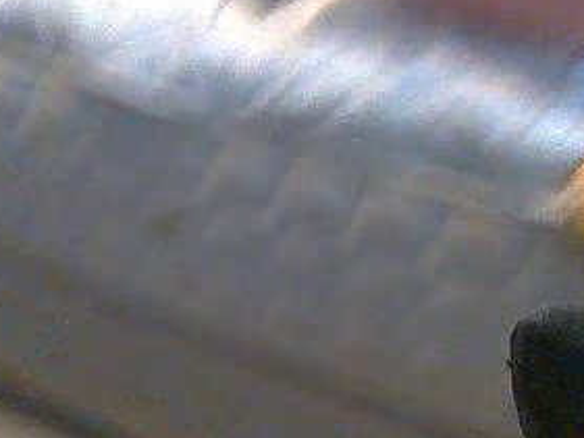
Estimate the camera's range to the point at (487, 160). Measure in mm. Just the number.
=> 629
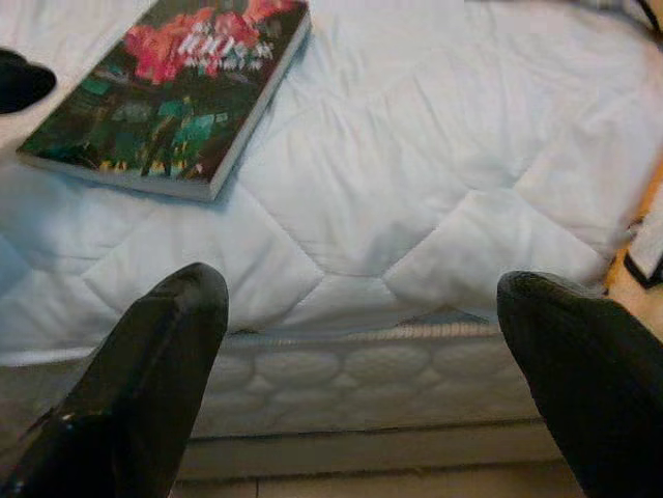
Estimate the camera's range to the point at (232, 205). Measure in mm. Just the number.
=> 272
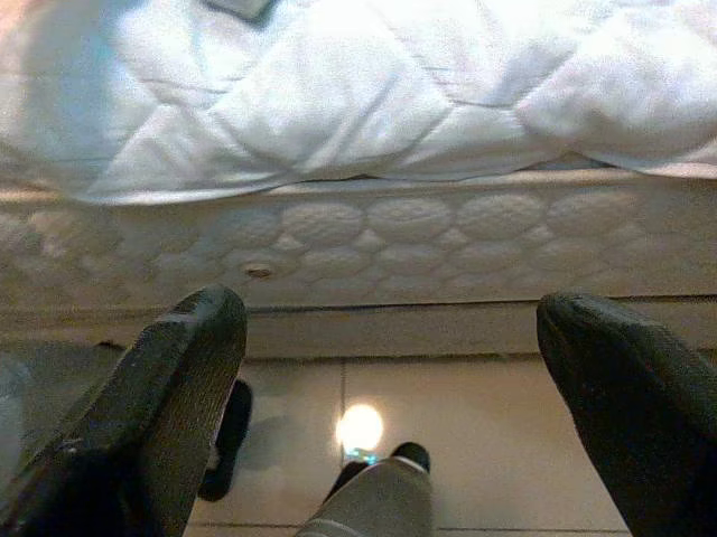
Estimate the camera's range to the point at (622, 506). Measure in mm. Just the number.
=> 77
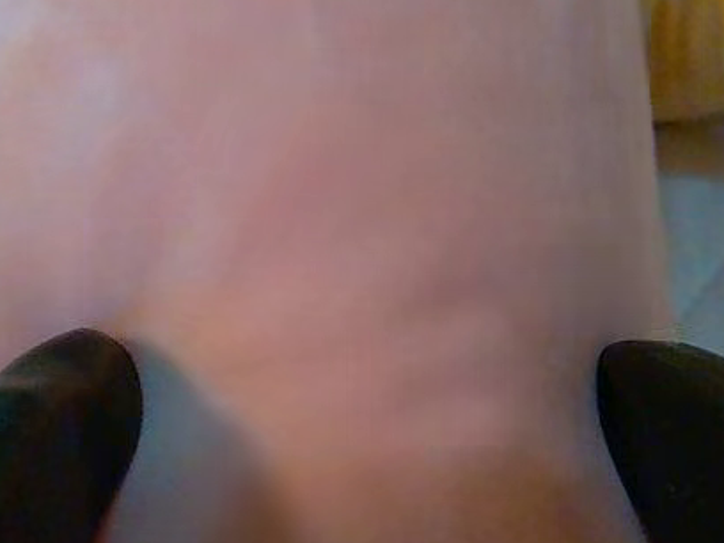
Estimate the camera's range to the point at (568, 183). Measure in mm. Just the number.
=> 107
